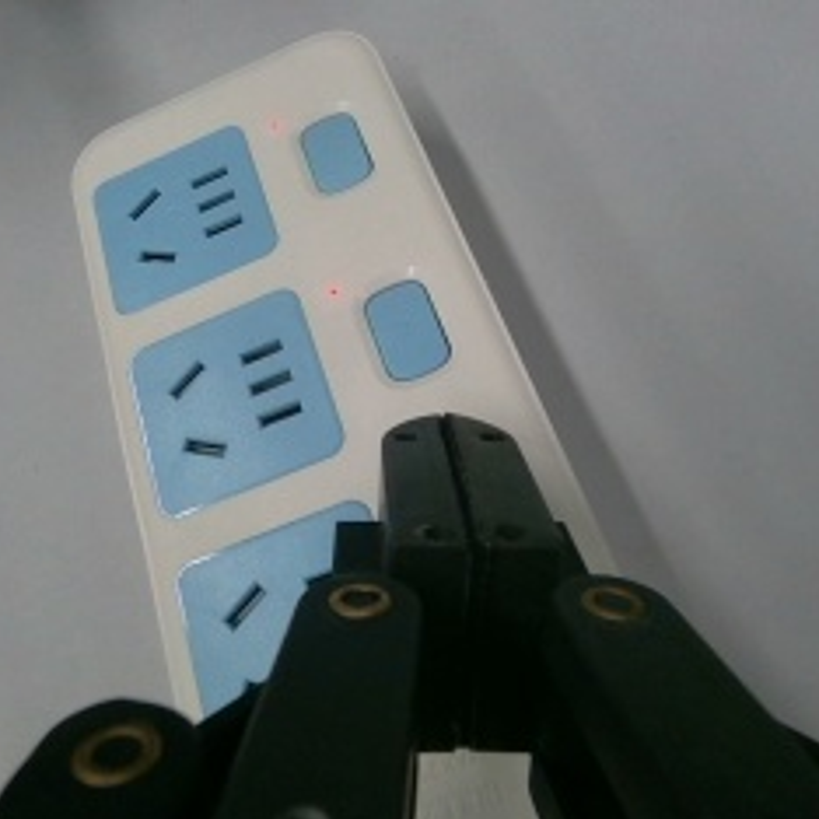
The blue switch near <407, 330> width? (in inches)
Answer: 0.4
The power strip near <299, 320> from the blue switch near <407, 330>, distance? (in inches)
Answer: 0.8
depth of the blue switch near <407, 330>
(in inches)
Answer: 5.1
